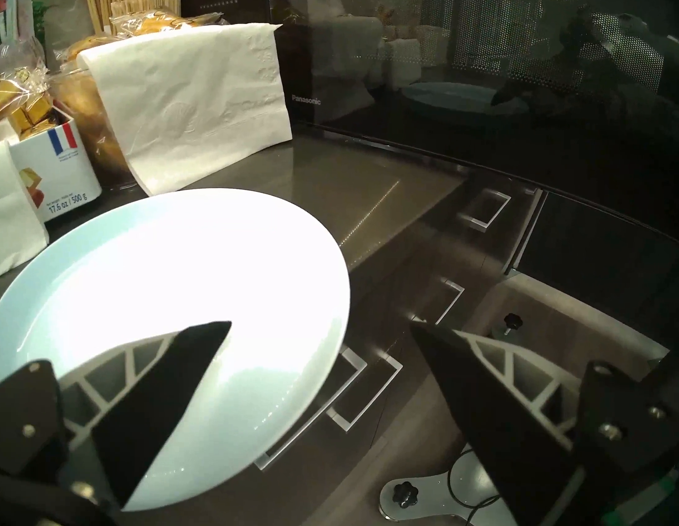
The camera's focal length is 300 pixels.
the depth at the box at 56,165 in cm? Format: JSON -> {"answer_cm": 17}
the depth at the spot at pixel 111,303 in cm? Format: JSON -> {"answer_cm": 16}
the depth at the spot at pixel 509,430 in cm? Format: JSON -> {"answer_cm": 7}
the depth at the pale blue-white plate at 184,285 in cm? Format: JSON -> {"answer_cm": 17}
